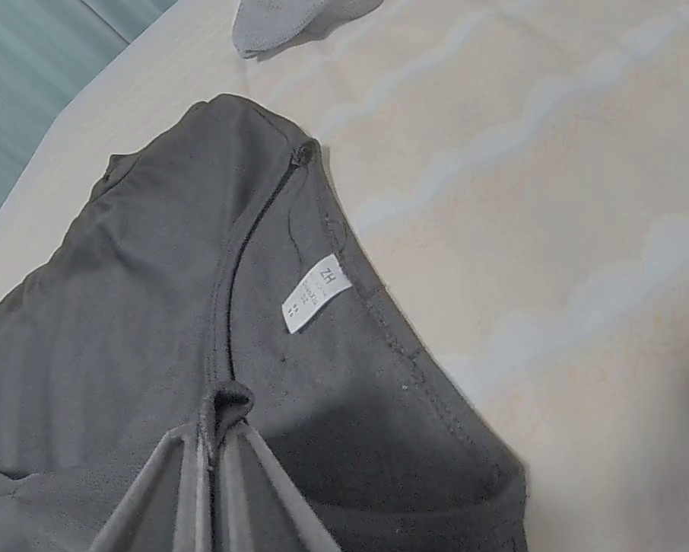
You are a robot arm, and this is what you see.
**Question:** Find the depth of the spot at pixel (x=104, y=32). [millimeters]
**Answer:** 1202

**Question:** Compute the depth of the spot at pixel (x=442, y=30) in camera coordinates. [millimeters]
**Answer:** 214

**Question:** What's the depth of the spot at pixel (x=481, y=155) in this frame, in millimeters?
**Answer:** 165

